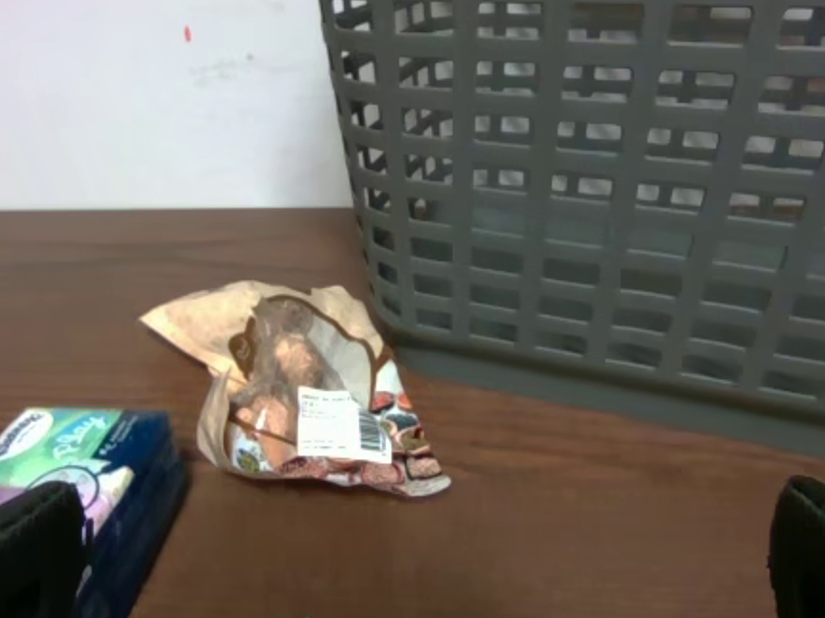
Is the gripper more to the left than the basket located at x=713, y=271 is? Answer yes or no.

Yes.

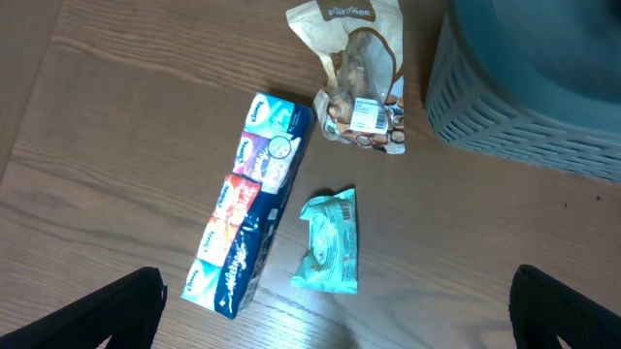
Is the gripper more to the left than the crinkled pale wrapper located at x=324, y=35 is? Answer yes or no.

Yes.

